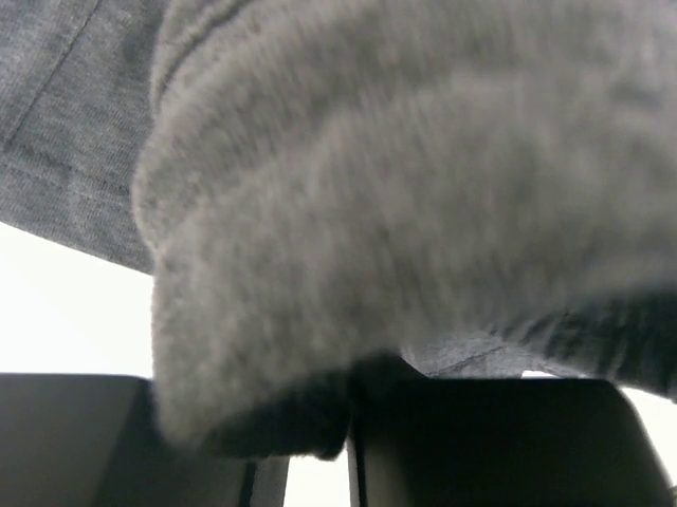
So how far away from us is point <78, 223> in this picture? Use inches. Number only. 4.5
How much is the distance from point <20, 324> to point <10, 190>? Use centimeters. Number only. 5.6
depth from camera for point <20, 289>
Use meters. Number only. 0.133
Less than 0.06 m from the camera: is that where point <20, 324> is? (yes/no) no
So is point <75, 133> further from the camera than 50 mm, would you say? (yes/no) yes
